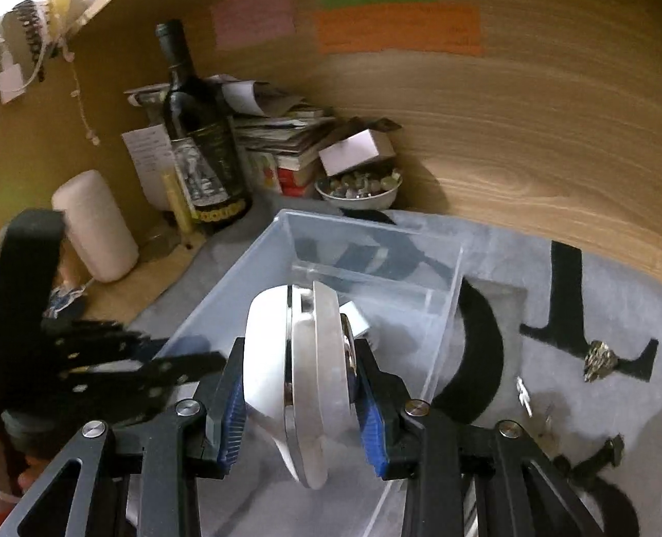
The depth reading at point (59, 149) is 28.1cm.
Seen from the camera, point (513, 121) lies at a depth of 29.3cm.
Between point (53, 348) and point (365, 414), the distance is 18.0cm.
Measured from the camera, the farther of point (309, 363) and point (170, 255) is point (170, 255).
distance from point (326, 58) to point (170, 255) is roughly 34.1cm
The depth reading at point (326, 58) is 34.9cm.
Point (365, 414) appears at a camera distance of 8.8cm.
